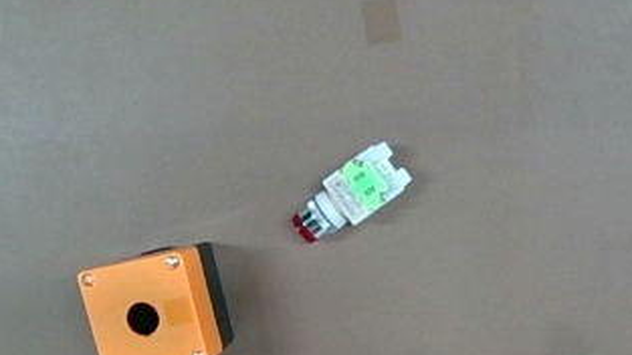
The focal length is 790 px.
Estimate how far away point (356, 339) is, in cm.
56.7
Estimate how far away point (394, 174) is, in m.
0.532
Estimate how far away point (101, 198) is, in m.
0.556
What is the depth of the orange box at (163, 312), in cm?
50.0
